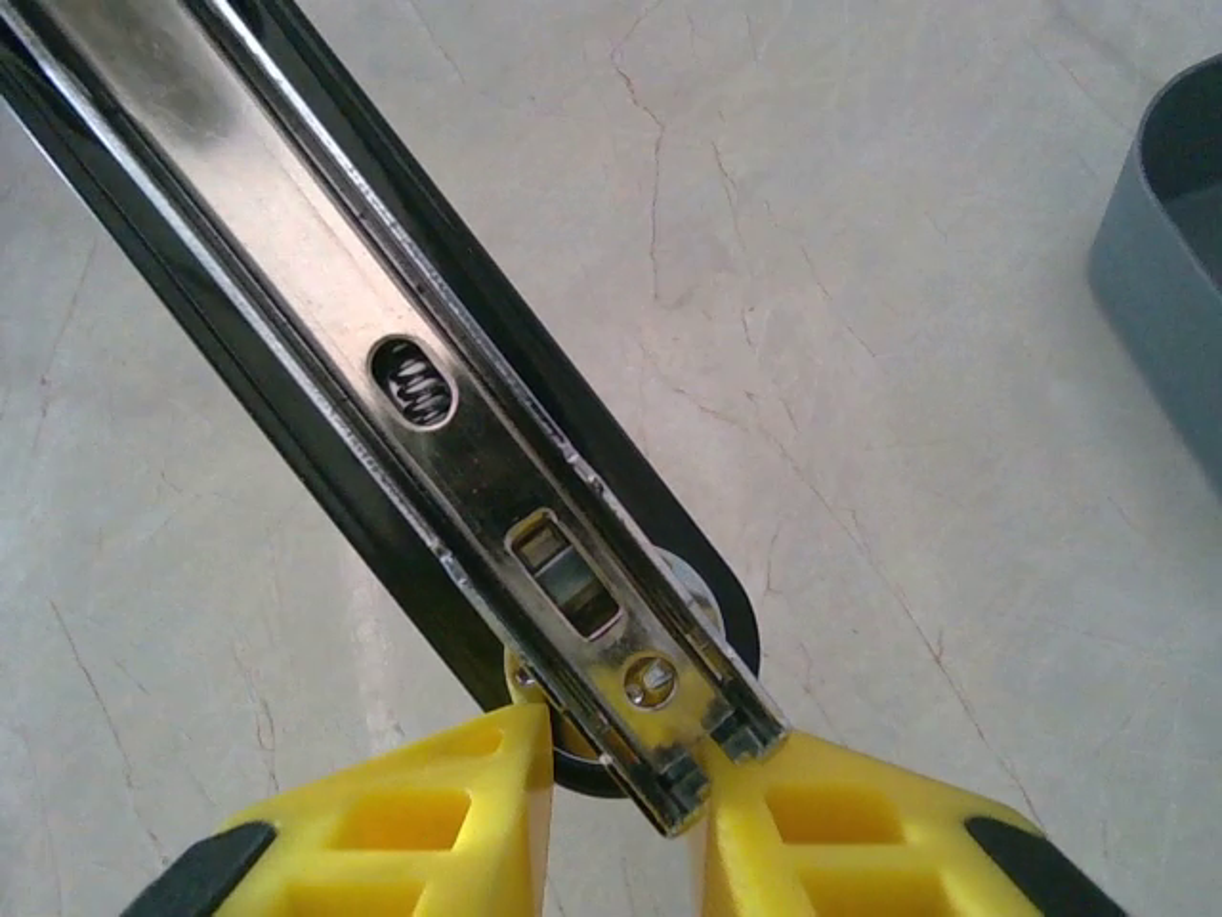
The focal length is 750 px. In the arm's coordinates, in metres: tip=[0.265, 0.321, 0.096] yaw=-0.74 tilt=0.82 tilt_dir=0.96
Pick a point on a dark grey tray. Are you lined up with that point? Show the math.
Dark grey tray: at (1156, 256)
Where the gripper would land, going straight down: (614, 744)
Gap right in the image ≈ 0.107 m
Gap up in the image ≈ 0.091 m
Image right, in the arm's axes = (cos(yaw), sin(yaw)) = (cos(-0.74), sin(-0.74)) = (0.738, -0.674)
Image up, in the arm's axes = (-sin(yaw), cos(yaw)) = (0.674, 0.738)
Move = gap right × image right + gap up × image up = 0.107 × (0.738, -0.674) + 0.091 × (0.674, 0.738) = (0.140, -0.005) m
New position = tip + move = (0.265, 0.321) + (0.140, -0.005) = (0.405, 0.316) m
Length of the move = √(0.140² + (-0.005)²) = 0.140 m
Lined up (within 0.02 m)? 0.140 ≥ 0.02, so no
